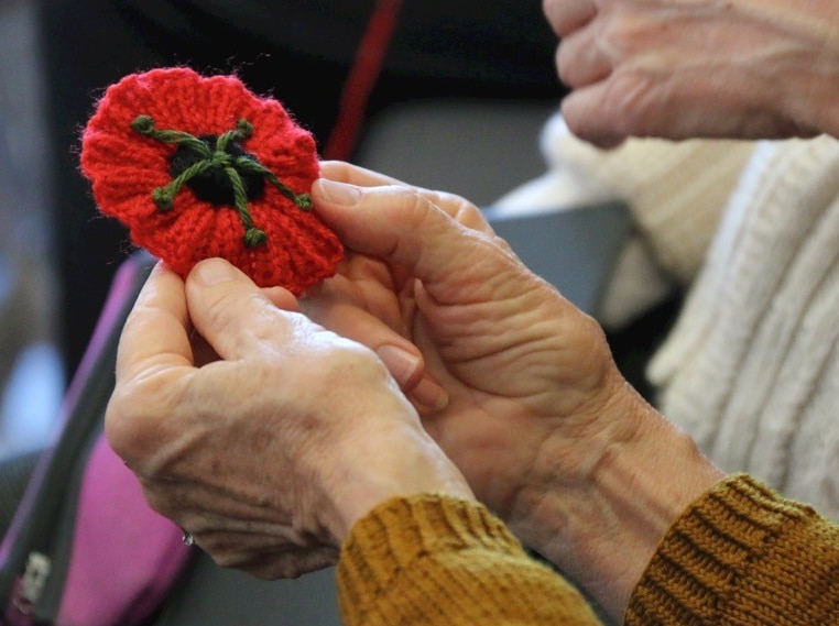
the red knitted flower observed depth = 43.3 cm
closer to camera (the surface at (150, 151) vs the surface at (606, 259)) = the surface at (150, 151)
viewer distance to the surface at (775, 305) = 54.7 cm
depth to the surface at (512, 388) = 48.8 cm
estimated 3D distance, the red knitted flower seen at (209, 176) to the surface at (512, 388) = 12.6 cm
